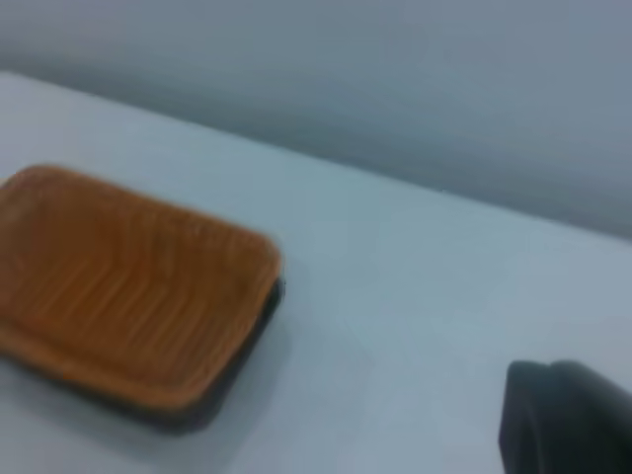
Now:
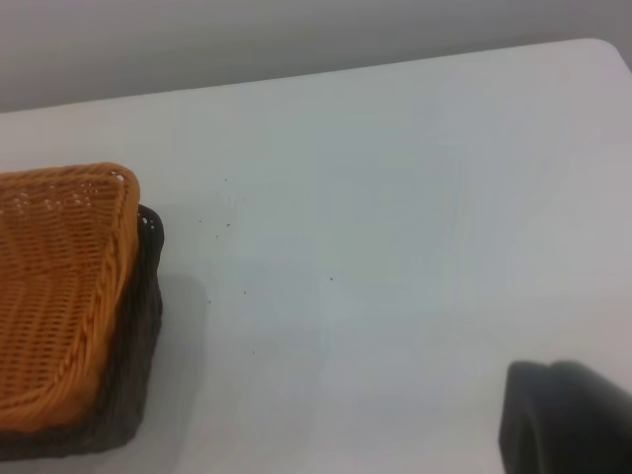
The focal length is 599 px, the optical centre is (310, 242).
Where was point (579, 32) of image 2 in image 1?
out of view
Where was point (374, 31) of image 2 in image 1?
[499, 183]
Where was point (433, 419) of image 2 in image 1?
out of view
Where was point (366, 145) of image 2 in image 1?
[450, 282]
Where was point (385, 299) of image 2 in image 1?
[412, 418]
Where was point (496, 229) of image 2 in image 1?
hidden
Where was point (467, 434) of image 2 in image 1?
out of view
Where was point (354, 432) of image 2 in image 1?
out of view
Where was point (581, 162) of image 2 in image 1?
[615, 377]
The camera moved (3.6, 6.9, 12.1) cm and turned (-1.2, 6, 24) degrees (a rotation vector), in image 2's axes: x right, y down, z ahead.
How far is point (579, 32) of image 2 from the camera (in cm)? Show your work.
Same point in image 1: out of view, so can't triangulate
Depth by eye ≈ 68.4 cm
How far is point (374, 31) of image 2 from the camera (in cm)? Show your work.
Same point in image 1: (499, 183)
Lens distortion: small
With the camera's turn undone = (499, 183) rotated by (1.2, -6, -24) degrees = (393, 115)
Parallax in y = 115 − 31 = 84 px
Pixels from centre = 115 − 242 = -127 px
Depth = (focal length × move down − pixels from centre × move ahead) / parallax = (599 × 6.9 − (-127) × 12.1) / 84 = (4133.1 − (-1536.7)) / 84 = 5669.8 / 84 = 67.5 cm
